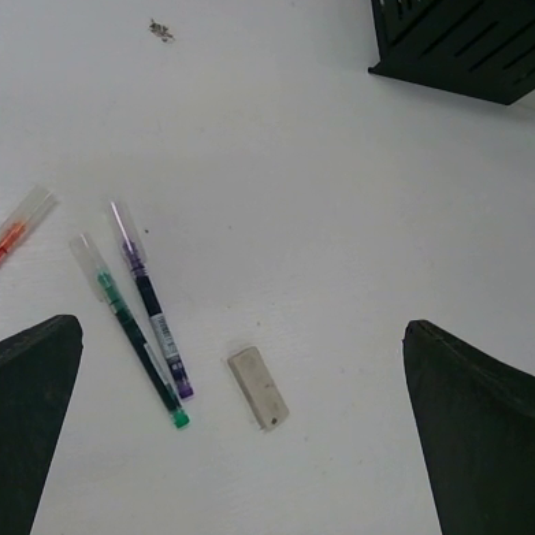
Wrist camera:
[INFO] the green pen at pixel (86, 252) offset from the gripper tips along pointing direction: 5.9 in
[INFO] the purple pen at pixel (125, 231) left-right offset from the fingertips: 3.4 in left
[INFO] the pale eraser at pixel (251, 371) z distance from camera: 14.4 in
